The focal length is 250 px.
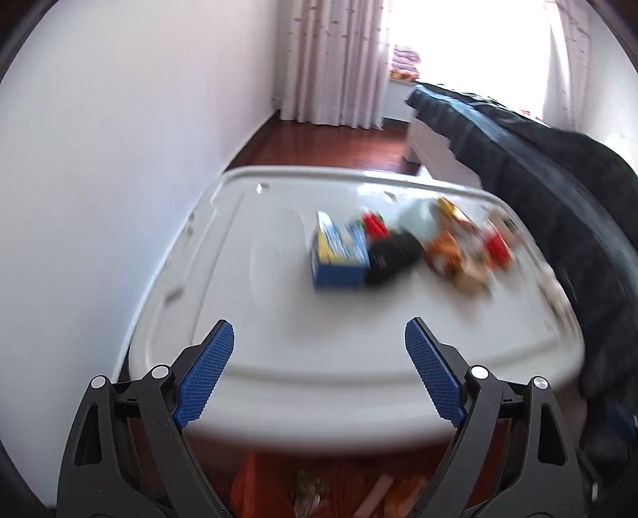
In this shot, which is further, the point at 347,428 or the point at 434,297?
the point at 434,297

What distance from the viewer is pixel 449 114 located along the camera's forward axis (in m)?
0.712

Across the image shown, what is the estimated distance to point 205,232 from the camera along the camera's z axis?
318 millimetres

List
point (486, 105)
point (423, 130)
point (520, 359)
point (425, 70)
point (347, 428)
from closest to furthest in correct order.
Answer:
point (347, 428), point (520, 359), point (486, 105), point (423, 130), point (425, 70)

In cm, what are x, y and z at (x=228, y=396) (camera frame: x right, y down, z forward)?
(-8.2, 12.2, 18.3)

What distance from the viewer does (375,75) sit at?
1402mm

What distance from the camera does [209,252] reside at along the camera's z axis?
297 millimetres

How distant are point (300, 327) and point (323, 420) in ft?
0.315

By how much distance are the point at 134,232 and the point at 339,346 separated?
56.2 cm

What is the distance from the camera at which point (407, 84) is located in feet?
5.004

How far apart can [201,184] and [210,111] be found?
29.2cm

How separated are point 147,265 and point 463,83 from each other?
2.644 metres

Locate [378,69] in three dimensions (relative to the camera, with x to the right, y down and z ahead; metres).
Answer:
(0.424, -1.412, 1.378)

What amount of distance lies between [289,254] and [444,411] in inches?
10.37

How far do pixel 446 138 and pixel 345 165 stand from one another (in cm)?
58.7

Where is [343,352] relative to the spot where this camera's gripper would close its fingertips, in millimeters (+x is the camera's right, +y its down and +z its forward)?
(22, 54, 94)

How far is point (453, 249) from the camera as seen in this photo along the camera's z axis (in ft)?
0.937

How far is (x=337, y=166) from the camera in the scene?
1257 millimetres

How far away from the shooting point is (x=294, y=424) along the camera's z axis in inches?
6.60

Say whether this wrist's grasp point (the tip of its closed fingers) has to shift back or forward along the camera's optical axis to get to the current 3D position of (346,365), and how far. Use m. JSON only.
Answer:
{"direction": "forward", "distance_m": 0.084}

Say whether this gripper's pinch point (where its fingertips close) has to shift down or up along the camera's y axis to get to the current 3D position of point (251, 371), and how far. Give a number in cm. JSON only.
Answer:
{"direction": "down", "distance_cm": 6.8}

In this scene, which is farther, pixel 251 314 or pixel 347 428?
pixel 251 314

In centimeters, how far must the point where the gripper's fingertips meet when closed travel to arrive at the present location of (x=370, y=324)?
13.2

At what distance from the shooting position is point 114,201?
38.7 centimetres

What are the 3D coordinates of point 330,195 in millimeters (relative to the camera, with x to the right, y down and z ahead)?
(16, -108, 403)

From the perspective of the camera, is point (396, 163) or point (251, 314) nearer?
point (251, 314)

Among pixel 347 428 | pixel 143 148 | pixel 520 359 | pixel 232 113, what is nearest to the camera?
pixel 347 428
